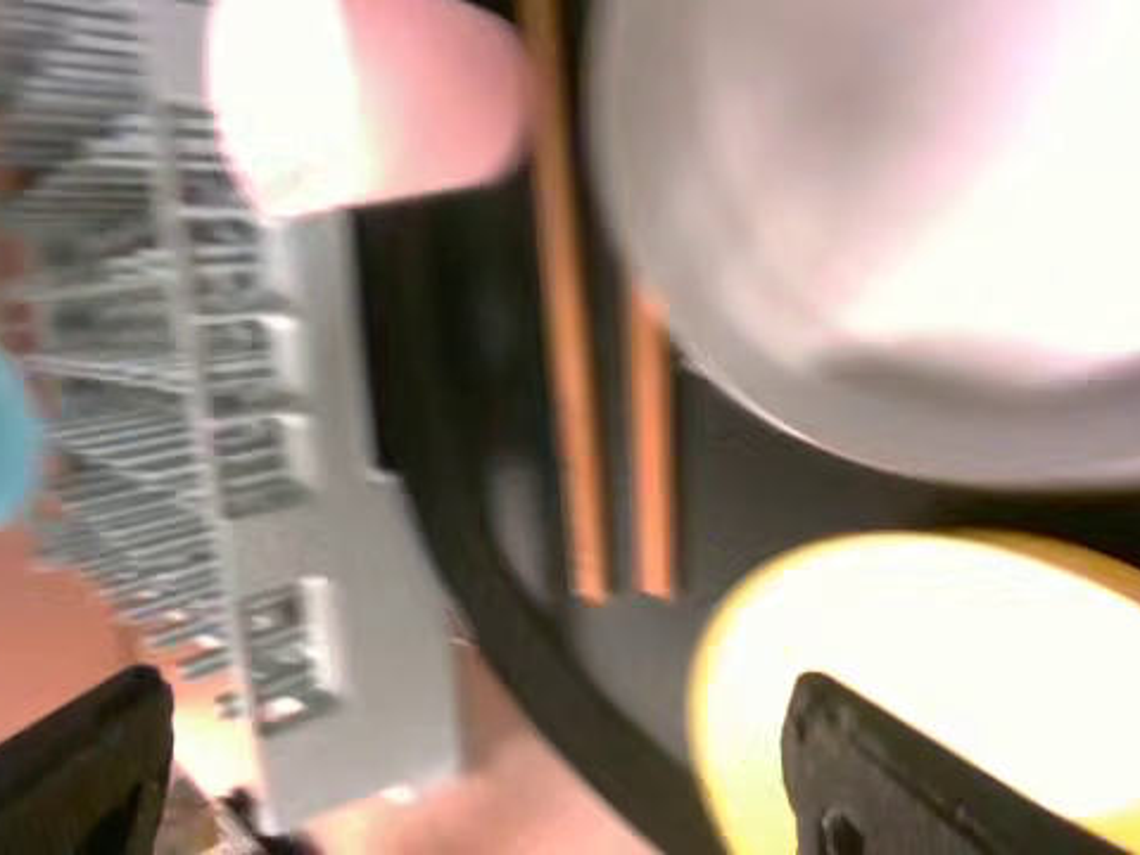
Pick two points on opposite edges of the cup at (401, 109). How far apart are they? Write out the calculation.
Real size ≈ 10.5 cm
Edges: (214, 109), (528, 109)
Size in pixels = 528 - 214 = 314 px
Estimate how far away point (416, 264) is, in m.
0.326
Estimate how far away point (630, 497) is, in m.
0.263
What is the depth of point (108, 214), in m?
0.575
